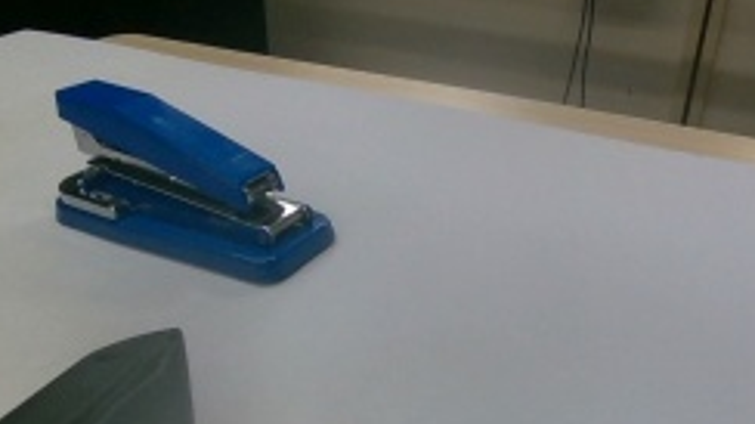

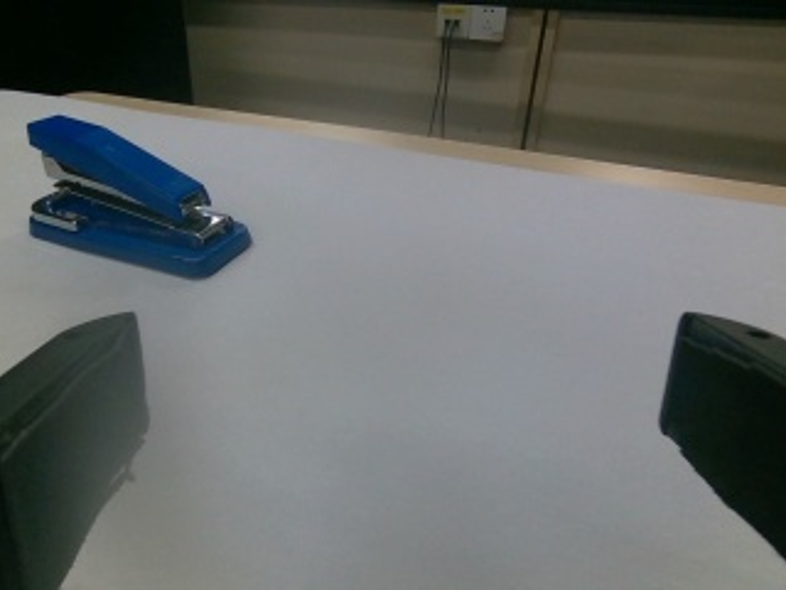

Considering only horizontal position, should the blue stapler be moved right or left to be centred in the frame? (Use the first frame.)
right

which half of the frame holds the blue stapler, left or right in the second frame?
left

